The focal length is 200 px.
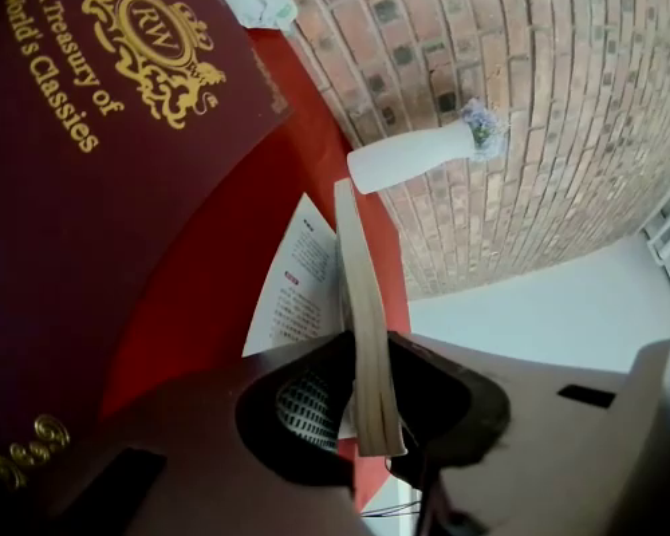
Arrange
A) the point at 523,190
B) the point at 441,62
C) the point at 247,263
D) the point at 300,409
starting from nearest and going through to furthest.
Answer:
the point at 300,409
the point at 247,263
the point at 441,62
the point at 523,190

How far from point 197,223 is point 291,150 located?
0.457ft

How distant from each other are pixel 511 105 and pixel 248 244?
0.552 meters

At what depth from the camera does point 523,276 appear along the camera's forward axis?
3.527 feet

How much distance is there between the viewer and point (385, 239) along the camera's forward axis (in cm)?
48.6

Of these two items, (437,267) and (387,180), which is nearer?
(387,180)

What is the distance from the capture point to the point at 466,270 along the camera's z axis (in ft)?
3.193

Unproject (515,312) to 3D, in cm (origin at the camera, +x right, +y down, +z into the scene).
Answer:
(118.6, 35.0, 105.2)

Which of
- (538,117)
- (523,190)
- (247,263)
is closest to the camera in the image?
(247,263)

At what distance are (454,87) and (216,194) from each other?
1.461 ft

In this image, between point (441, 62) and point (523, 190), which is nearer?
point (441, 62)

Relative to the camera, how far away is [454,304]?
4.284 feet

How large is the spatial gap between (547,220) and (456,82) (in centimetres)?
75.3

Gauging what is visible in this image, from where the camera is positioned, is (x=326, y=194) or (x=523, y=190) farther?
(x=523, y=190)

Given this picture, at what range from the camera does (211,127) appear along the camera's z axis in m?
0.067

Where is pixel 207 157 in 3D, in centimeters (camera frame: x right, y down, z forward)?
(-5.2, -4.1, 6.7)

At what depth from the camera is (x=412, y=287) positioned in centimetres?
120.2

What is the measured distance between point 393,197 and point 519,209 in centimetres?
49.2

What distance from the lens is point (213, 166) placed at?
0.070 metres

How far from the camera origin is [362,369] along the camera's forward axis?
9.8cm

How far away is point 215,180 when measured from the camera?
0.231ft

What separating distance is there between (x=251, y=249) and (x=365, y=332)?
0.304ft

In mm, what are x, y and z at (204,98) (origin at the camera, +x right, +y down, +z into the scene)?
(-60, -69, 62)
